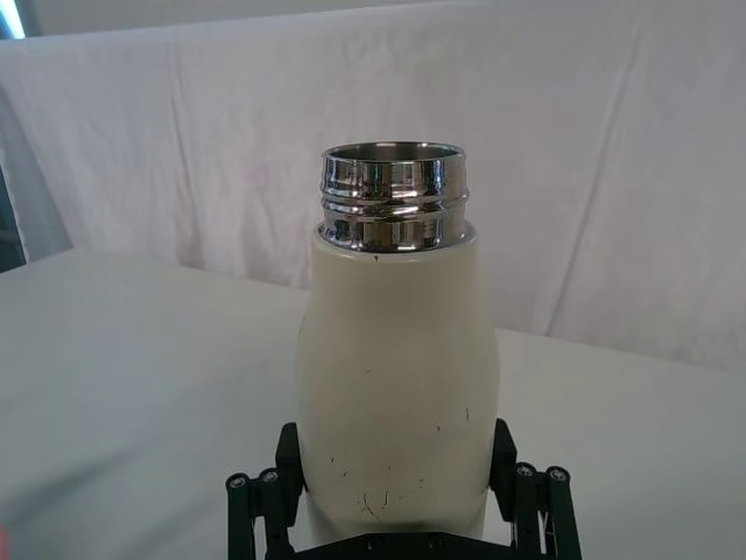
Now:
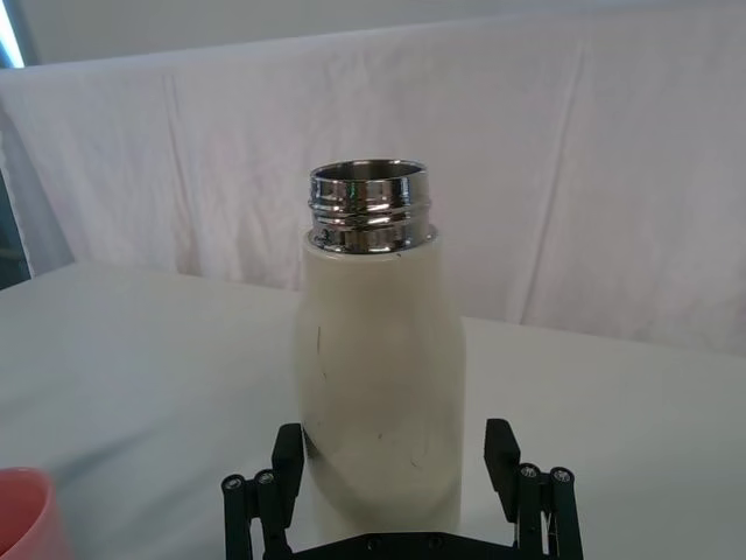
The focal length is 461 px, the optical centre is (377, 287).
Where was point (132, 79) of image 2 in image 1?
[134, 55]
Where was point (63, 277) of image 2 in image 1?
[57, 264]
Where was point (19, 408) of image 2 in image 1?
out of view
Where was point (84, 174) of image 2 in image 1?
[83, 155]
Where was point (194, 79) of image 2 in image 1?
[200, 57]
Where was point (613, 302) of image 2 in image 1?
[651, 317]
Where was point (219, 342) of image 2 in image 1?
[219, 345]
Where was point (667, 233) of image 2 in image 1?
[718, 244]
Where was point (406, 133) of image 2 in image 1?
[430, 122]
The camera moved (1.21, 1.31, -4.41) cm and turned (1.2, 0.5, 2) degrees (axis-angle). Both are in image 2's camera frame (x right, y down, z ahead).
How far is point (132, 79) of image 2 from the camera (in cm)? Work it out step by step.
Same point in image 1: (134, 55)
Lens distortion: small
Corrected for the turn = (134, 55) rotated by (-1.2, -0.5, -2) degrees = (124, 75)
Shift in x = 124 - 132 = -8 px, too small to triangulate
Estimated depth ~ 67.6 cm
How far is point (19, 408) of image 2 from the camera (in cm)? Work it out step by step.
Same point in image 1: out of view, so can't triangulate
Estimated depth ~ 41.0 cm
